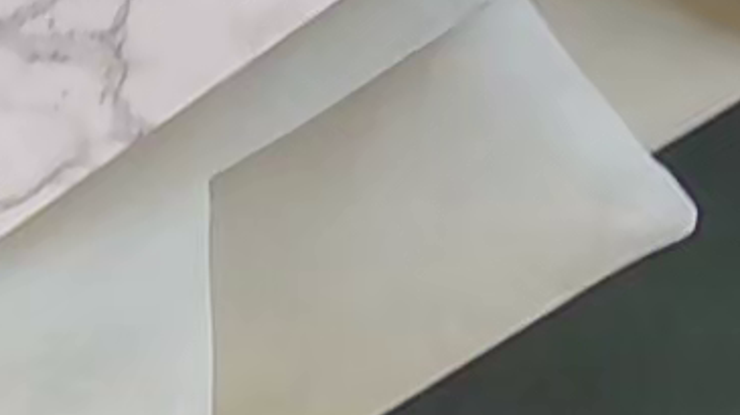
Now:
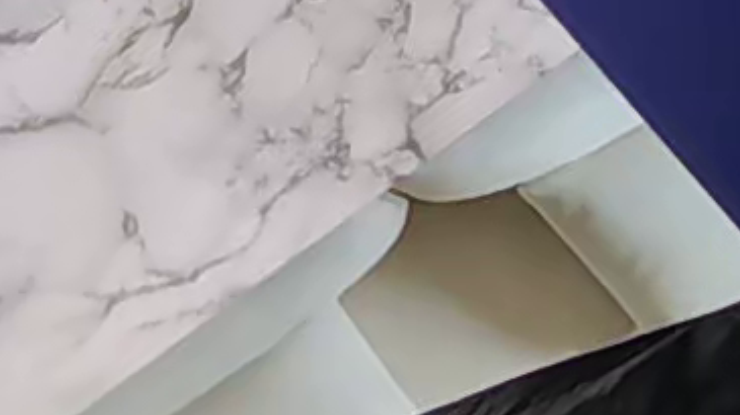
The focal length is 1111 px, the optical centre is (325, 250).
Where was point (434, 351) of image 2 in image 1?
[627, 42]
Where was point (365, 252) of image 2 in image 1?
out of view
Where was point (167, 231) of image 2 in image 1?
out of view
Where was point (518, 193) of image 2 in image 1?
out of view
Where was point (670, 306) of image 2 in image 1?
out of view
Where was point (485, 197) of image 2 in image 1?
out of view
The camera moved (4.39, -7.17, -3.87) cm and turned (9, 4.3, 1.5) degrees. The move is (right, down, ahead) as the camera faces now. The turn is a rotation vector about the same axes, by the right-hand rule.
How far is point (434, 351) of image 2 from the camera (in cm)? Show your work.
Match in image 1: (627, 42)
Lens distortion: small
Without the rotation = (627, 42) rotated by (-9, -4.3, -1.5) degrees = (532, 214)
Disparity in y = 214 - 351 = -137 px
Pixels from centre = 214 - 250 = -36 px
Depth = (focal length * move down - pixels from centre * move ahead) / disparity = (1111 * (-7.17) - (-36) * (-3.87)) / (-137) = (-7965.87 - 139.32) / (-137) = -8105.19 / (-137) = 59.2 cm
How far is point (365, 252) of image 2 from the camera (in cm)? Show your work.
Match in image 1: out of view, so can't triangulate
Depth ≈ 60.4 cm
